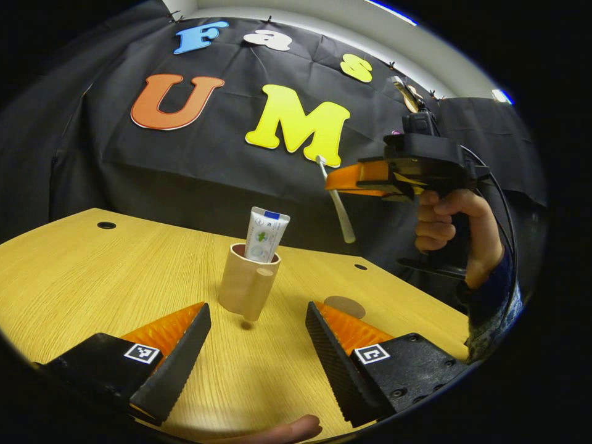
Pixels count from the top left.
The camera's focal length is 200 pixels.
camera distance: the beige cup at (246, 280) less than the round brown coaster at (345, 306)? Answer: yes
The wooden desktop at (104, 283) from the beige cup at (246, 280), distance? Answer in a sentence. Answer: The Euclidean distance from the wooden desktop at (104, 283) to the beige cup at (246, 280) measures 20.4 cm.
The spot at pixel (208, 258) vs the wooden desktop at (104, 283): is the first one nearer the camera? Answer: no
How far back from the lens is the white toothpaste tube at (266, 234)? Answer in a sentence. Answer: Measured from the camera, the white toothpaste tube at (266, 234) is 23.8 cm away.
